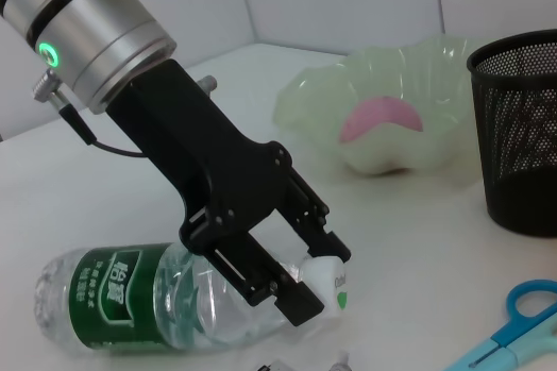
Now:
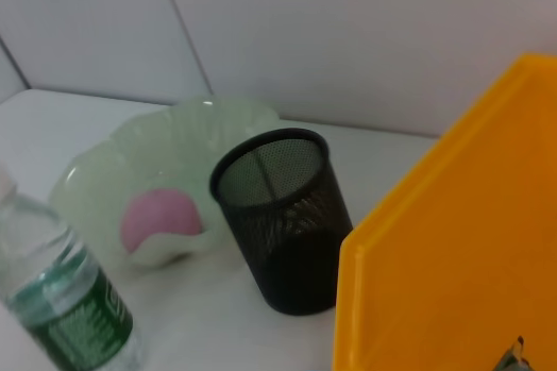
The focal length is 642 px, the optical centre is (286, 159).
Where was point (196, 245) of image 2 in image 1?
[419, 150]
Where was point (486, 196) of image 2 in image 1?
out of view
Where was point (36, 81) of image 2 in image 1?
[265, 36]
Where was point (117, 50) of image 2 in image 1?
[358, 0]
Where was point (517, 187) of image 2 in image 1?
out of view
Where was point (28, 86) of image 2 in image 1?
[257, 40]
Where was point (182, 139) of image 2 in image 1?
[411, 78]
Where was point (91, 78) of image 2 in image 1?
[322, 31]
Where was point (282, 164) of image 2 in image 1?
[546, 71]
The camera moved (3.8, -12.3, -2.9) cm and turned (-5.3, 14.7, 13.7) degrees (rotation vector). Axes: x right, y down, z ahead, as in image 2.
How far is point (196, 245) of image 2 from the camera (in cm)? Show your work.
In image 1: (419, 150)
Lens distortion: small
Without the rotation = (419, 150) rotated by (5.3, -14.7, -13.7) degrees = (241, 80)
Disparity in y = 80 - 245 = -165 px
Pixels from centre = 80 - 159 = -79 px
Depth = (focal length * move down - pixels from centre * move ahead) / disparity = (642 * (-12.3) - (-79) * (-2.9)) / (-165) = (-7896.6 - 229.1) / (-165) = -8125.7 / (-165) = 49.2 cm
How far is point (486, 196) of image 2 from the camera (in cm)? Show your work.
In image 1: out of view, so can't triangulate
Estimated depth ≈ 39.2 cm
